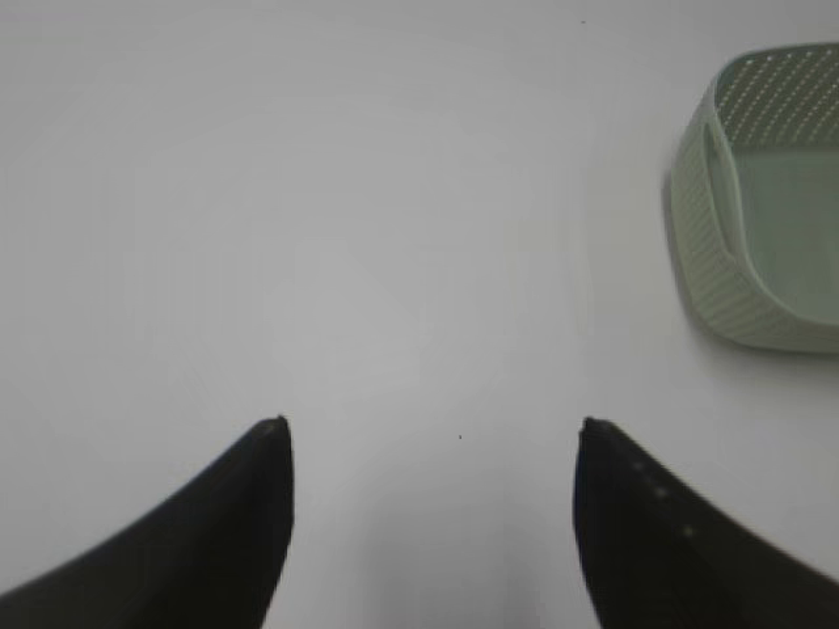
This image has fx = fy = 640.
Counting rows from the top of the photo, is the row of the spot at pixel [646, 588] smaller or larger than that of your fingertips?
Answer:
larger
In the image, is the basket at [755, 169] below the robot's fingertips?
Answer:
no
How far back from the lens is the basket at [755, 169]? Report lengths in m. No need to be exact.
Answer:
approx. 0.41m
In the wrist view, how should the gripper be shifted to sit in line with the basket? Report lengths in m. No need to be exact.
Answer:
right 0.20m, then up 0.00m
